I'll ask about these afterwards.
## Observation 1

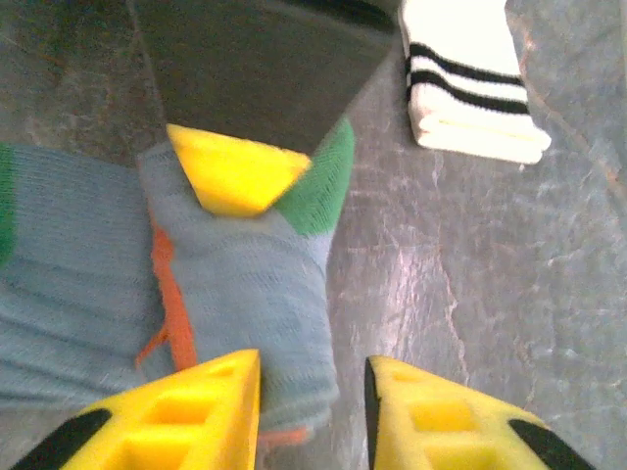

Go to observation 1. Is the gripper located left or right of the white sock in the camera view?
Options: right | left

left

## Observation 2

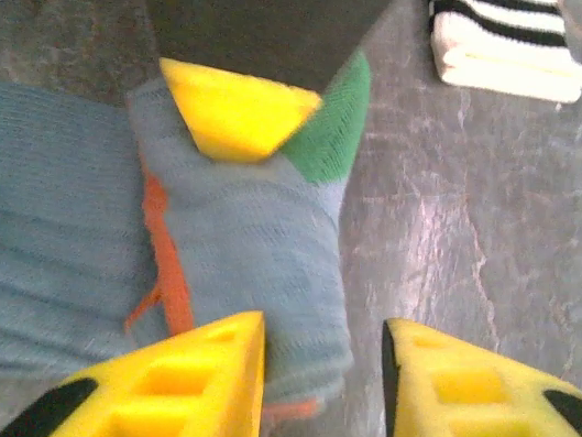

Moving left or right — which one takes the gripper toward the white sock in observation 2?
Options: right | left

right

